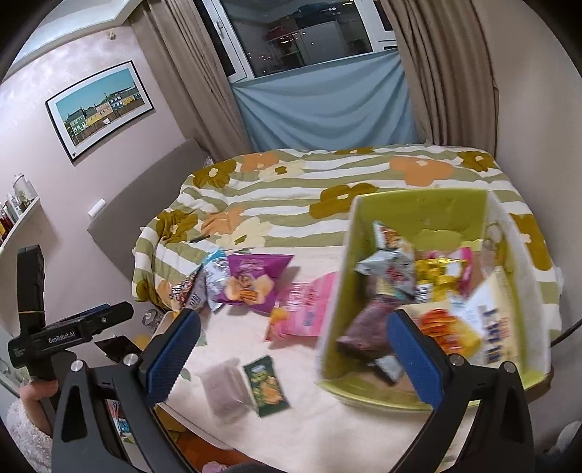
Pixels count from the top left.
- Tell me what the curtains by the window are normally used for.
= Blocking light and giving privacy
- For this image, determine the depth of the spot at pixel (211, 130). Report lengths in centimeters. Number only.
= 141.1
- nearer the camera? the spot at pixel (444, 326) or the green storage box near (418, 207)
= spot at pixel (444, 326)
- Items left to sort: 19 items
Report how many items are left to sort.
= 19 items
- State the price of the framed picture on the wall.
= Can't tell from the photo
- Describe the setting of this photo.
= It is a bedroom with a bed beneath a curtained window.
